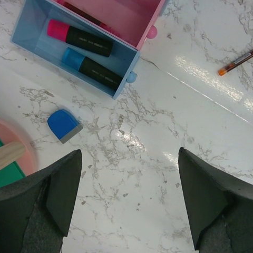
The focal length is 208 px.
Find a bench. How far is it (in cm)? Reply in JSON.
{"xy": [171, 158], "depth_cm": 39.2}
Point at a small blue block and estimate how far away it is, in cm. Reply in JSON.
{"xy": [63, 125], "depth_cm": 35.7}
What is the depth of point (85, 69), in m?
0.340
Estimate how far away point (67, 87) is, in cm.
36.5
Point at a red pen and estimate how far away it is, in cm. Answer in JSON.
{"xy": [249, 53], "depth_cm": 34.5}
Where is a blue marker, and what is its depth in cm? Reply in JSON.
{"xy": [91, 67], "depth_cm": 33.9}
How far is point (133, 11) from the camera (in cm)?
33.5
